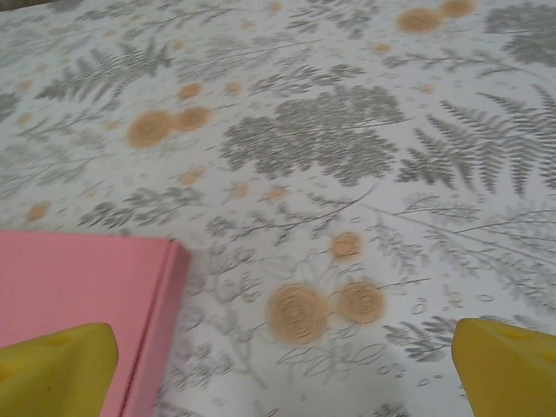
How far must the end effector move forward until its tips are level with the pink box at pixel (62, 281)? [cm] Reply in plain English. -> Projected onto the approach axis, the distance from the fingertips to the pink box at pixel (62, 281) comes to 11.3 centimeters.
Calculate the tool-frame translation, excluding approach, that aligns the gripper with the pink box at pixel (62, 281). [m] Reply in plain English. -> To center the pink box at pixel (62, 281) on the tool axis, the gripper moves 0.145 meters to the left and 0.067 meters down.
